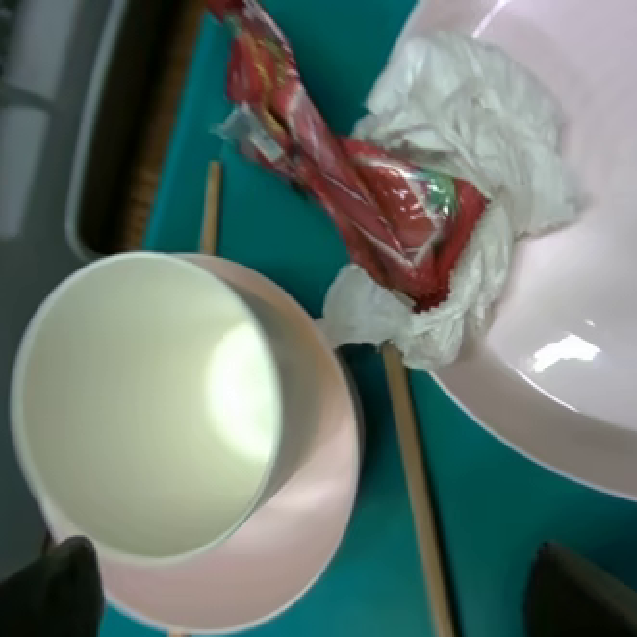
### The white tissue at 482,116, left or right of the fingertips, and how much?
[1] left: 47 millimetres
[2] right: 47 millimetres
2

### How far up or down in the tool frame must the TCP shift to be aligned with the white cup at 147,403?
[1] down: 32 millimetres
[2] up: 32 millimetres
1

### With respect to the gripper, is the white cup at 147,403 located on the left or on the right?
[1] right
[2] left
2

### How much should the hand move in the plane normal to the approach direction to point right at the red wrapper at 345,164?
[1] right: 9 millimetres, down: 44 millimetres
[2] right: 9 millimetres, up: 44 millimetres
2

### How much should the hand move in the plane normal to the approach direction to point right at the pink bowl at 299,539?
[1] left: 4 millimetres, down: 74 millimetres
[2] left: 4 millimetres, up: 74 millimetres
1

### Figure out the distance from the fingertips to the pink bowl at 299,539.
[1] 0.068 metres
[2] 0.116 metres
2

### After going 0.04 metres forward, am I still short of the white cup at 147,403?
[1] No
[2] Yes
2

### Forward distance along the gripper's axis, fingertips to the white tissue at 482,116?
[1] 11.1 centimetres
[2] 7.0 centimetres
1

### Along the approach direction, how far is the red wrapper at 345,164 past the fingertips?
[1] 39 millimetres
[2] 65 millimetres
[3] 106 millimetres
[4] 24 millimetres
3

